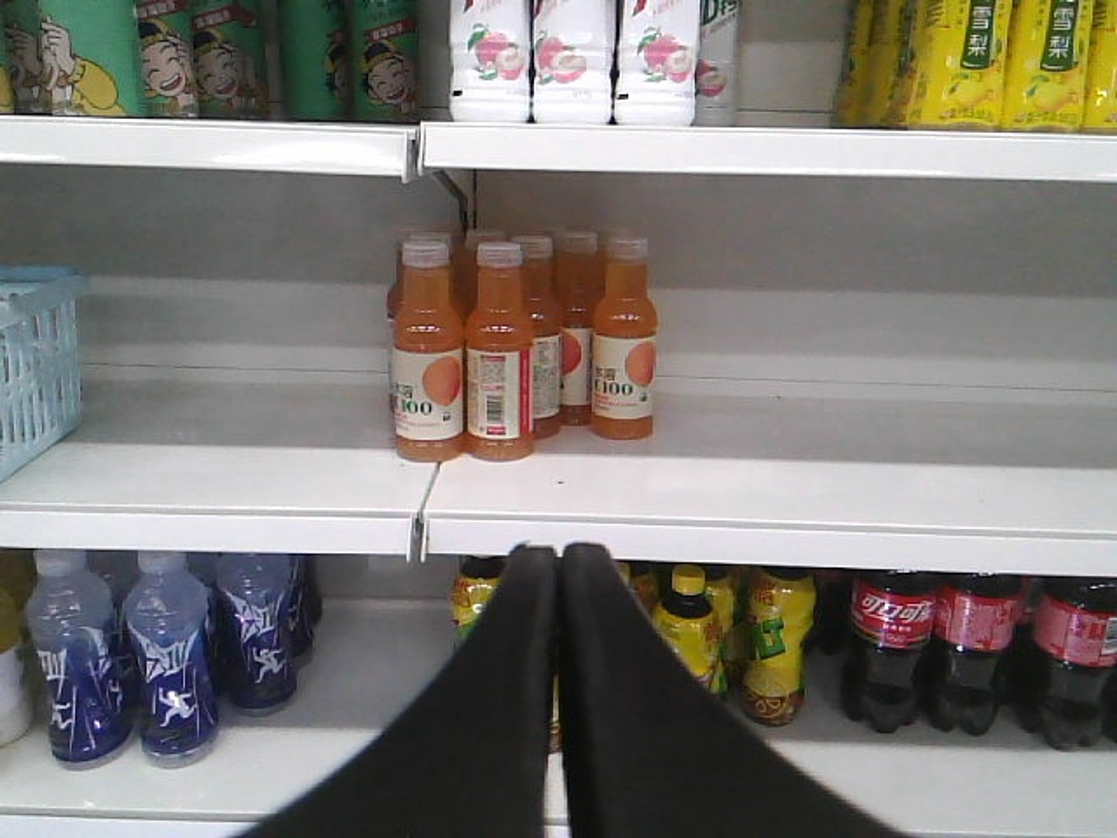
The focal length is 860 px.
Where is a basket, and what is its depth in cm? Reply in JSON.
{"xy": [41, 376], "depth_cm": 76.1}
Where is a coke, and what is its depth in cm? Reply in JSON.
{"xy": [894, 601], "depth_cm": 84.8}
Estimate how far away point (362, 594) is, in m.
1.107
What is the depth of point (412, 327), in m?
0.761
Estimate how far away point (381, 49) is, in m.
0.829
